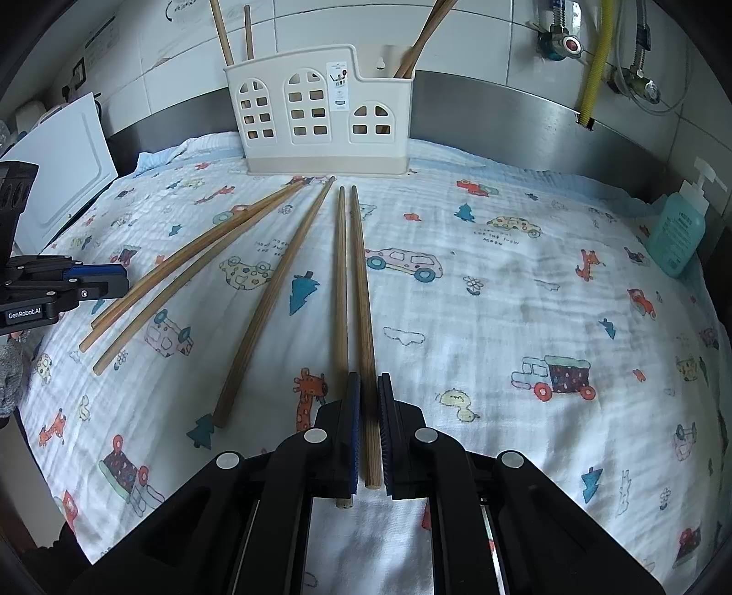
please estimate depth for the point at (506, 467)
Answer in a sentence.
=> The camera sees the point at (506, 467) at a depth of 5.9 centimetres.
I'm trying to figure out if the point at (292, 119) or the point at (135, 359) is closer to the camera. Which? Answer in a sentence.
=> Between the point at (135, 359) and the point at (292, 119), the nearer to the camera turns out to be the point at (135, 359).
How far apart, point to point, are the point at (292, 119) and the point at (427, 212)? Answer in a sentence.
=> The distance from the point at (292, 119) to the point at (427, 212) is 16.6 centimetres.
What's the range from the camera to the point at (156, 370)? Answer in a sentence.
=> The point at (156, 370) lies at roughly 13.2 centimetres from the camera.
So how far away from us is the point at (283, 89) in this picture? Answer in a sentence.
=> The range from the camera to the point at (283, 89) is 20.0 centimetres.
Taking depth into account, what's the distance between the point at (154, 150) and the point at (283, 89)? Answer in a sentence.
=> The vector from the point at (154, 150) to the point at (283, 89) has a length of 43.9 centimetres.
